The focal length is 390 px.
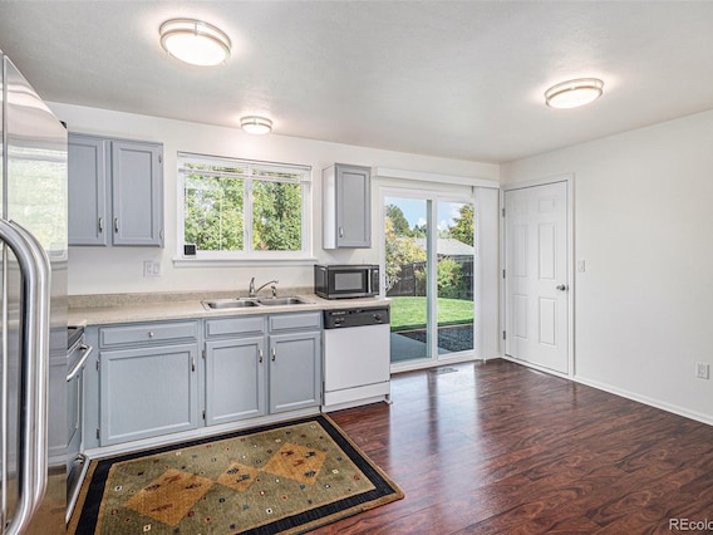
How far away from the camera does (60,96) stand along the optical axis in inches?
108

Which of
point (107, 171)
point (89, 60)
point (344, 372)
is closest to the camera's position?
point (89, 60)

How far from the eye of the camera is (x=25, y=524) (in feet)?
2.13

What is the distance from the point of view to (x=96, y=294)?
2.95 m

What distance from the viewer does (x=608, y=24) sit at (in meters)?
1.94

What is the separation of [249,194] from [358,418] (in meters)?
2.22

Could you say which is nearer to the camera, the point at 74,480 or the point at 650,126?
the point at 74,480

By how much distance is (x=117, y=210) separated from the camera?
278cm

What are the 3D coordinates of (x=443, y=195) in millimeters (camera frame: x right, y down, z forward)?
(1037, -861, 4650)

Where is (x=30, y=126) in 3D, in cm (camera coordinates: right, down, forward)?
(-71, -31, 83)

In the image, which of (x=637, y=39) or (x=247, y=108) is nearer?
(x=637, y=39)

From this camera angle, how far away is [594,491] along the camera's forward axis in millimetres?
2201

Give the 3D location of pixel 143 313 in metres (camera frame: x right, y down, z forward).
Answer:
(-1.48, 0.32, 2.67)

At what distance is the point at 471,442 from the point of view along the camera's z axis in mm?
2743

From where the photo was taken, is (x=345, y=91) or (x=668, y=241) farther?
(x=668, y=241)

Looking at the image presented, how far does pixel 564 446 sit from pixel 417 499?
4.10 feet

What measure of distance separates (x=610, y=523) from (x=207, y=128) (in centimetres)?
385

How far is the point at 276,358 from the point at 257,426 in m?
0.53

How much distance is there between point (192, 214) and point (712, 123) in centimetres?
427

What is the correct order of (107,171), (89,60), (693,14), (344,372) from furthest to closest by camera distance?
(344,372), (107,171), (89,60), (693,14)

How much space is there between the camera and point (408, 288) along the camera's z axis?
450 cm

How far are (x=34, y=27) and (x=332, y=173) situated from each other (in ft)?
7.42

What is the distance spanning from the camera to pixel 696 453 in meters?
2.63
